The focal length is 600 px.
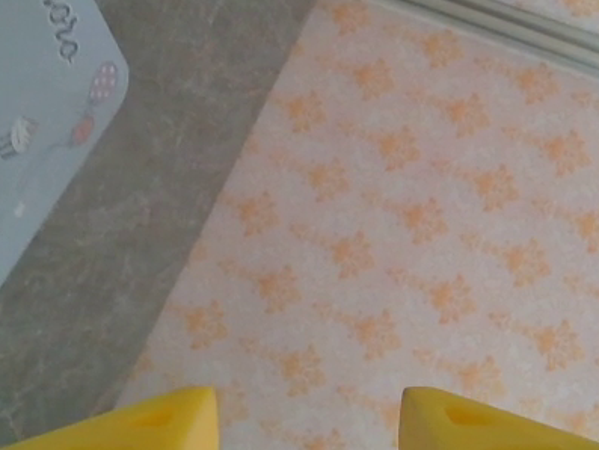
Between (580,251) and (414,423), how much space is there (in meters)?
0.66

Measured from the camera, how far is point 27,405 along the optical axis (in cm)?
44.1

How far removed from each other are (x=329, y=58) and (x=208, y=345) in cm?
38.2

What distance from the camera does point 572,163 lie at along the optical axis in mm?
693

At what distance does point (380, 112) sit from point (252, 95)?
0.593ft

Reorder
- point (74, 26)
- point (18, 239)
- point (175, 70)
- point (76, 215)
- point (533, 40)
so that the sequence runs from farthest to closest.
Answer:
point (533, 40) → point (175, 70) → point (76, 215) → point (18, 239) → point (74, 26)

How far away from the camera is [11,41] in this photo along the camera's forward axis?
0.17 meters

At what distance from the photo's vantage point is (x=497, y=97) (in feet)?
2.35

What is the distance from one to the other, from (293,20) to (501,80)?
27.0cm

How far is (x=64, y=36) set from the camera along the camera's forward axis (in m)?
0.19

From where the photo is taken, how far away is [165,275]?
599 mm

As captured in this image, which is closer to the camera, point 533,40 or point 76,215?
point 76,215

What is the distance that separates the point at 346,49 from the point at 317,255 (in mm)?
267

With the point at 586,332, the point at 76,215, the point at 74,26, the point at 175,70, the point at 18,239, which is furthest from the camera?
the point at 586,332

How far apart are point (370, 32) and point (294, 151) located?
0.18 metres

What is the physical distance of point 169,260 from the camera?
59.6 cm

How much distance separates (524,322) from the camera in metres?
0.67

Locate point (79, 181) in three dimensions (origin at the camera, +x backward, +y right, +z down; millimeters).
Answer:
(-378, -141, -28)

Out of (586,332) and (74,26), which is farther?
(586,332)

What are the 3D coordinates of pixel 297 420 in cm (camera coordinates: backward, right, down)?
(-66.8, -0.2, 21.6)

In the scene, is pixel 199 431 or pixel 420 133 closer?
pixel 199 431

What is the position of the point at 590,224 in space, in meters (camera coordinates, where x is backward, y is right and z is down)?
(-0.679, 0.335, -0.001)

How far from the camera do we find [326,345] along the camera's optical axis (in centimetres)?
68.1
